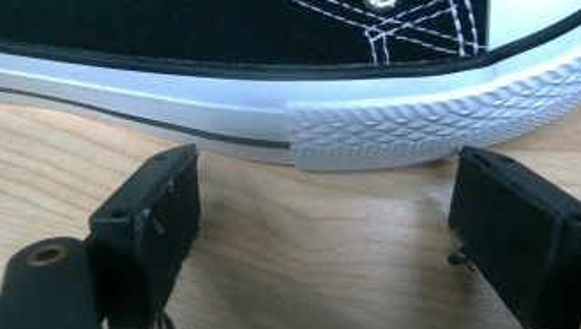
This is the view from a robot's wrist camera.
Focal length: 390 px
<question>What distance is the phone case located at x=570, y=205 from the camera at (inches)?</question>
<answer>I don't see a phone case.</answer>
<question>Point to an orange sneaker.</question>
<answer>There isn't an orange sneaker in this view.</answer>
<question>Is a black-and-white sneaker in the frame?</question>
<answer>Yep.</answer>
